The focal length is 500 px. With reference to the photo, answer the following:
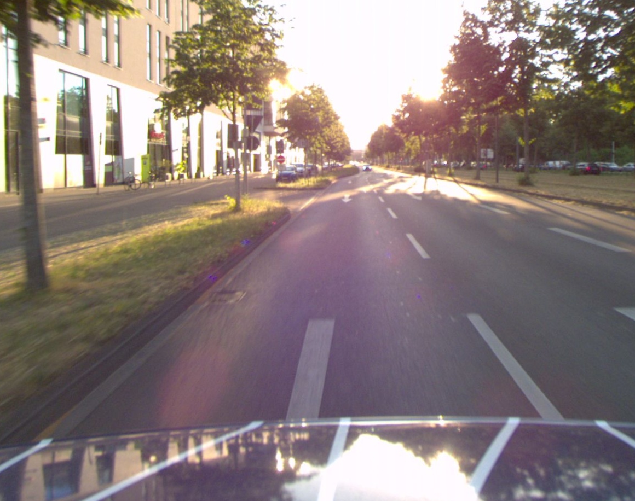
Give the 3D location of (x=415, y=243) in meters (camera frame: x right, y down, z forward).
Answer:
(2.04, -0.19, 10.12)

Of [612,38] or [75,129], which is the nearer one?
[612,38]

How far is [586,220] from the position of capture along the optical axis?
1222 centimetres

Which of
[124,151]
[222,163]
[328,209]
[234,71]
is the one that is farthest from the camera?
[222,163]

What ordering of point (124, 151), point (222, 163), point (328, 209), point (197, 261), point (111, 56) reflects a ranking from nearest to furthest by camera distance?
point (197, 261)
point (328, 209)
point (111, 56)
point (124, 151)
point (222, 163)

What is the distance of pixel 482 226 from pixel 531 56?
45.2 ft

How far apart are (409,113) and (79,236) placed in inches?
1858

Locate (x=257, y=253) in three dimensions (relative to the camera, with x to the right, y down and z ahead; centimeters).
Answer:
(-110, 1, 970)

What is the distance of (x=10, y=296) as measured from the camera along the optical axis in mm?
6301

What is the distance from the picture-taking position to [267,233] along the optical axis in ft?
37.2

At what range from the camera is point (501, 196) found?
2065cm

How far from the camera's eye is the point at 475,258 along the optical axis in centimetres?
838

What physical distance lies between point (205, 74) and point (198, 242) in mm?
4679

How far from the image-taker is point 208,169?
55.6m

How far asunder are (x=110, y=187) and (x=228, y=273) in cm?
2814

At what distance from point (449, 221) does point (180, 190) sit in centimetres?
2233

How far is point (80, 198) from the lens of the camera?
24603 mm

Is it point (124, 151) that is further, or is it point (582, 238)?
point (124, 151)

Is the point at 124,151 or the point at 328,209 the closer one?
the point at 328,209

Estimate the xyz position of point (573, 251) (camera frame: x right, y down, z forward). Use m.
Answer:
(4.46, 0.01, 8.45)

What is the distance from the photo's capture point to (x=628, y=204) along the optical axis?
13.7 meters

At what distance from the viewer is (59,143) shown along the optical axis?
1122 inches

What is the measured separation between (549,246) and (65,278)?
7.97 meters
